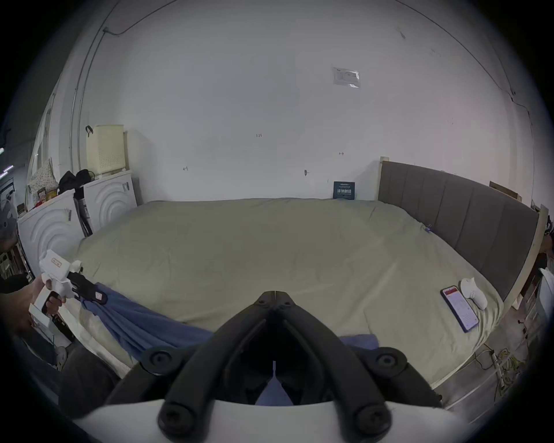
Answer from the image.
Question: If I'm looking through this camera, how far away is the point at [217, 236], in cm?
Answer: 62.6 cm.

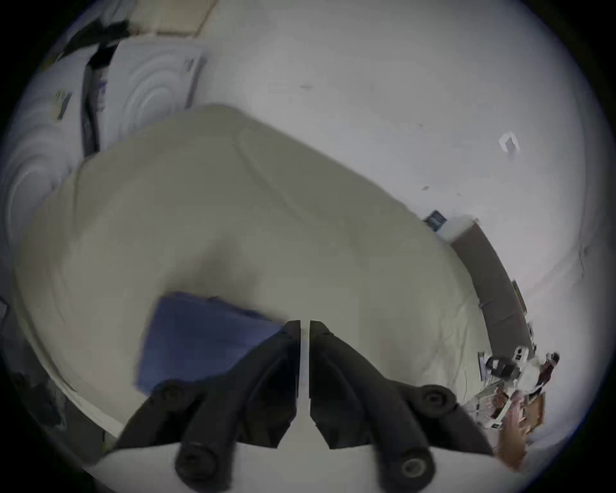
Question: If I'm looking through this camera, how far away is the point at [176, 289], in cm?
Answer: 22.6 cm.

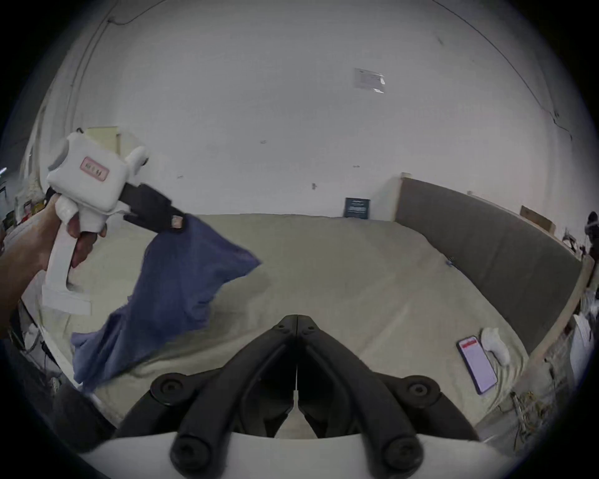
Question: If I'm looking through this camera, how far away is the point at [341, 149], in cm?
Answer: 101.5 cm.

